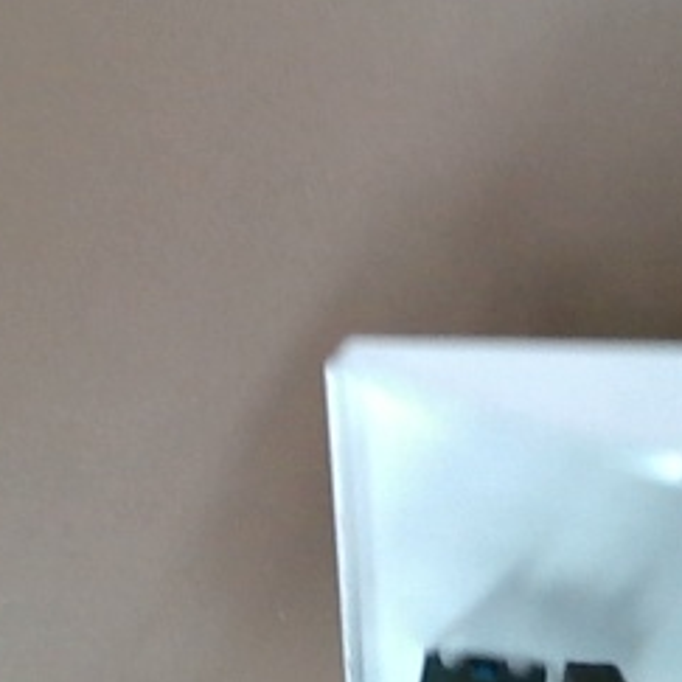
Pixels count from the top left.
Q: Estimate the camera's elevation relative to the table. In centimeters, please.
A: about 43.4 cm
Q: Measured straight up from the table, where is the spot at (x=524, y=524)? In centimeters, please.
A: about 22.1 cm
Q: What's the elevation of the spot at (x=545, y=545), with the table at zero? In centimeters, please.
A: about 22.0 cm
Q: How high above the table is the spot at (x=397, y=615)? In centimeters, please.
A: about 21.0 cm
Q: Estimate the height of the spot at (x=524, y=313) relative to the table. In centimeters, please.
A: about 0.0 cm
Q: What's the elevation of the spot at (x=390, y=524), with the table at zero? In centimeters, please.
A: about 21.5 cm
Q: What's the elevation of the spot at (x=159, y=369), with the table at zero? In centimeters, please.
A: about 0.0 cm
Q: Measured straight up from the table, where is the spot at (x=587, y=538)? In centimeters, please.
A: about 22.2 cm
